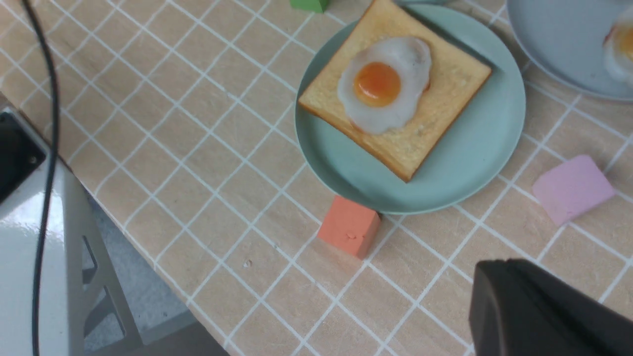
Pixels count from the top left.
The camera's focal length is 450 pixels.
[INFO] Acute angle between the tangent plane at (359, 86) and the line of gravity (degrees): 75
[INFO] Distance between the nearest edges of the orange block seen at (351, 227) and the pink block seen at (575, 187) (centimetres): 11.4
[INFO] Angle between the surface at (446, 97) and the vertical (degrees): 81
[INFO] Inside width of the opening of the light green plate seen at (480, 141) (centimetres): 17.9
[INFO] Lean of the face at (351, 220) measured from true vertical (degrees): 86
